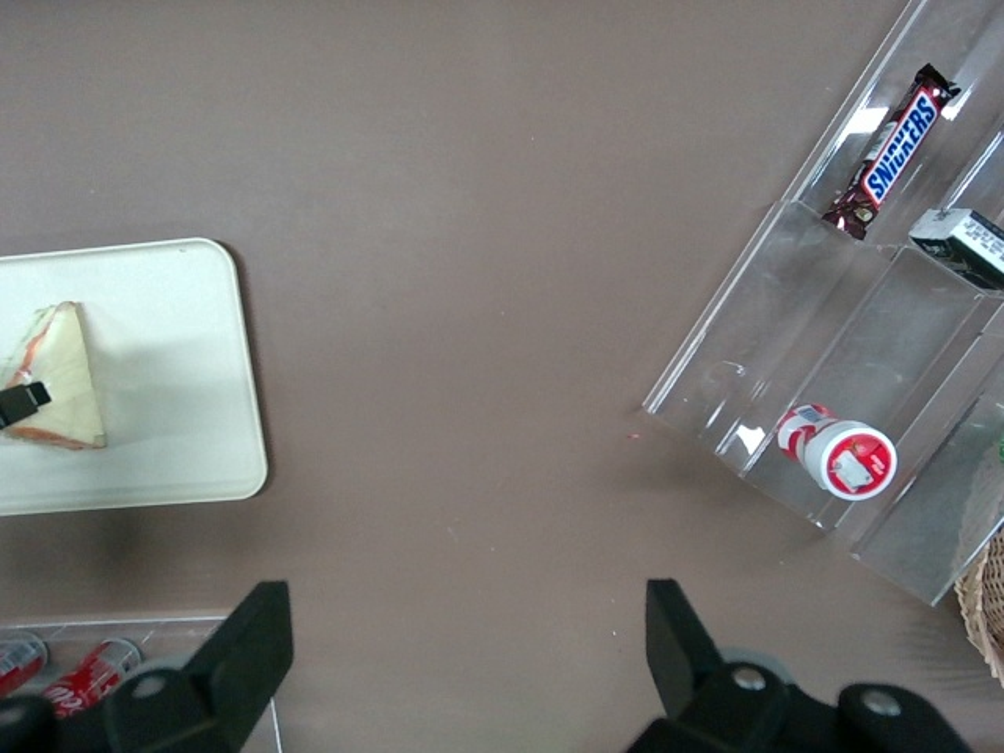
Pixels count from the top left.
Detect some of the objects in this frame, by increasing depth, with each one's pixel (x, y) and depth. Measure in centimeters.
1. white red bottle: [851, 460]; 41.0 cm
2. white rectangular tray: [163, 322]; 60.8 cm

